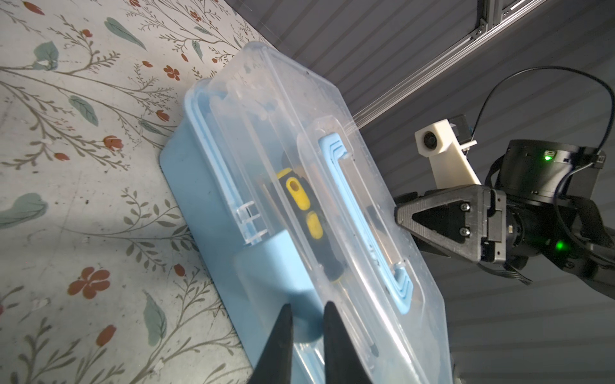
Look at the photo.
The camera sees the point at (x=165, y=316) at a depth of 5.7 in.
The distance from the camera to the point at (x=60, y=139) is 5.5 in.
Seen from the camera, the point at (x=556, y=233) lies at a depth of 9.1 in.
The distance from the camera to the point at (x=136, y=253) is 5.8 in.
The z-distance from the camera to the point at (x=213, y=354) is 6.2 in.
